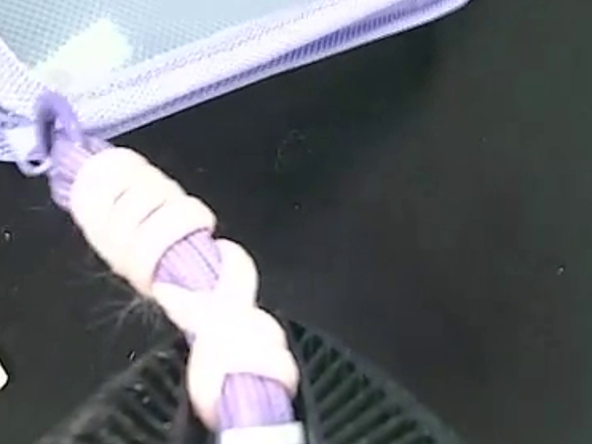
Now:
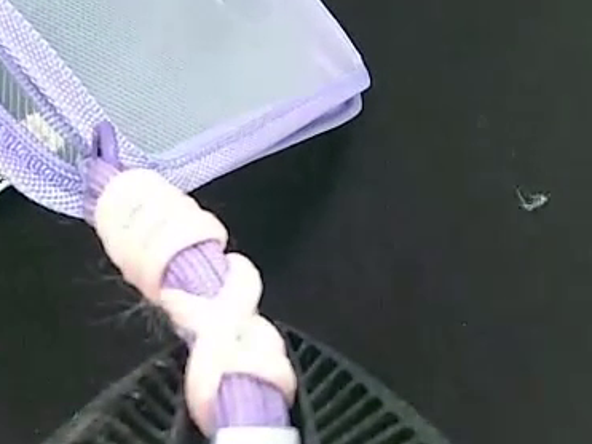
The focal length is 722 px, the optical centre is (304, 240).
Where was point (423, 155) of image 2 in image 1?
[530, 74]
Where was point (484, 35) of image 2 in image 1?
out of view
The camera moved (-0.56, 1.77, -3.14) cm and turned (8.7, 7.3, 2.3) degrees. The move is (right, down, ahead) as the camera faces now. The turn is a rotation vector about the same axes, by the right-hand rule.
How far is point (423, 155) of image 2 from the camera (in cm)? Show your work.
In image 1: (530, 74)
Lens distortion: small
With the camera's turn undone = (530, 74) rotated by (-8.7, -7.3, -2.3) degrees = (424, 183)
Parallax in y = 183 − 155 = 28 px
Pixels from centre = 183 − 240 = -57 px
Depth = (focal length × move down − pixels from centre × move ahead) ÷ parallax = (722 × 1.77 − (-57) × (-3.14)) ÷ 28 = (1277.94 − 178.98) ÷ 28 = 1098.96 ÷ 28 = 39.2 cm
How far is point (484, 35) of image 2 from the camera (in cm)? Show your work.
In image 1: out of view, so can't triangulate
Depth ≈ 41.8 cm
